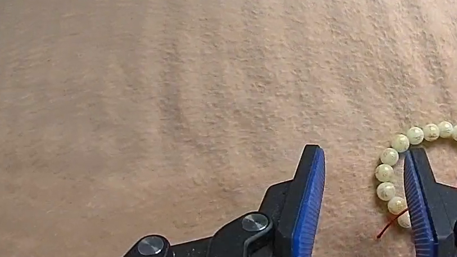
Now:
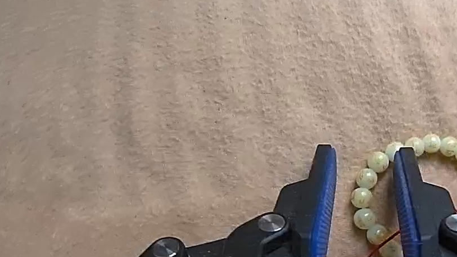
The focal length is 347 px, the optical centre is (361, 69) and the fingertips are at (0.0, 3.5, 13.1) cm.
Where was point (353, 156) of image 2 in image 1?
[378, 137]
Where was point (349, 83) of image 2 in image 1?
[375, 76]
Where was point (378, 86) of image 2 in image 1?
[400, 80]
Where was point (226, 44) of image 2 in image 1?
[270, 37]
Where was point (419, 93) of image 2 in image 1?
[434, 87]
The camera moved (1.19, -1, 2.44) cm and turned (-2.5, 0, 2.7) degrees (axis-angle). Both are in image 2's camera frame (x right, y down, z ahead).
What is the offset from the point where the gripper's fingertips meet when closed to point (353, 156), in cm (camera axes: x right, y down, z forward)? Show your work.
Match in image 1: (378, 137)
Lens distortion: small
Without the rotation = (378, 137) rotated by (2.5, 0, -2.7) degrees = (381, 121)
Disparity in y = 121 - 156 = -35 px
Pixels from centre = 121 - 69 = 52 px
Depth = (focal length * move down - pixels from centre * move ahead) / disparity = (347 * (-1) - 52 * 2.44) / (-35) = (-347 - 126.88) / (-35) = -473.88 / (-35) = 13.5 cm
Right of the camera = (x - centre x) * depth / focal length = (353 - 361) * 13.5 / 347 = -0.3 cm
Down from the camera = (y - centre y) * depth / focal length = (156 - 69) * 13.5 / 347 = 3.4 cm
Offset = (right, down, depth) - fingertips = (-0.3, 3.4, 13.5) - (0.0, 3.5, 13.1) = (-0.3, -0.1, 0.4) cm
Between the fingers? yes
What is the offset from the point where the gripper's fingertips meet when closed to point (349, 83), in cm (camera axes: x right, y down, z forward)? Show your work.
Match in image 1: (375, 76)
Lens distortion: small
Without the rotation = (375, 76) rotated by (2.5, 0, -2.7) degrees = (375, 60)
Disparity in x = 375 - 349 = 26 px
Pixels from centre = 375 - 361 = 14 px
Depth = (focal length * move right - pixels from centre * move ahead) / disparity = (347 * 1.19 - 14 * 2.44) / 26 = (412.93 - 34.16) / 26 = 378.77 / 26 = 14.6 cm
Right of the camera = (x - centre x) * depth / focal length = (349 - 361) * 14.6 / 347 = -0.5 cm
Down from the camera = (y - centre y) * depth / focal length = (83 - 69) * 14.6 / 347 = 0.6 cm
Offset = (right, down, depth) - fingertips = (-0.5, 0.6, 14.6) - (0.0, 3.5, 13.1) = (-0.5, -2.9, 1.5) cm
Between the fingers? no
